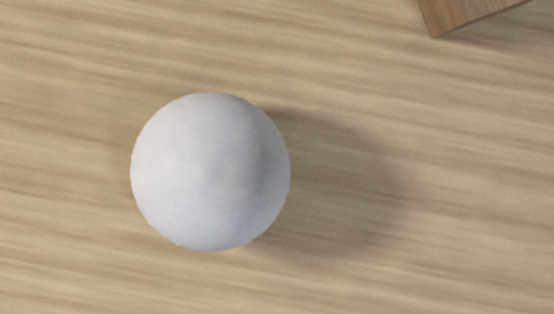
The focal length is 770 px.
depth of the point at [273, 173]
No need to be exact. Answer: 26 centimeters
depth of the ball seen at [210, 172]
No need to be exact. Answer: 25 centimeters
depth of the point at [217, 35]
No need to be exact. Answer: 30 centimeters
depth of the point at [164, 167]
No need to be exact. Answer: 25 centimeters
